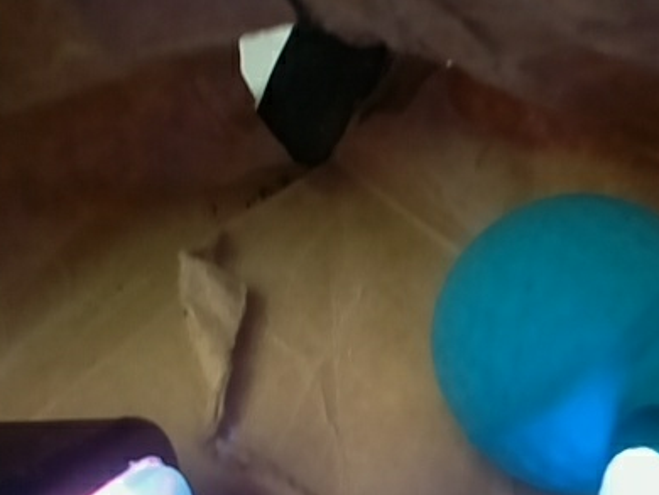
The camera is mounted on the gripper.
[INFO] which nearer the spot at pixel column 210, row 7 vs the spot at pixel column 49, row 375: spot at pixel column 210, row 7
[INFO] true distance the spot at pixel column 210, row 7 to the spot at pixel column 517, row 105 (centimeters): 5.8
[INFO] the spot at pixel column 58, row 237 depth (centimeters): 10.5
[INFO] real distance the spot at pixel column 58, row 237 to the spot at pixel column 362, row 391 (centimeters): 6.2
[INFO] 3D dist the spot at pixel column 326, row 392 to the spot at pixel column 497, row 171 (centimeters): 4.9
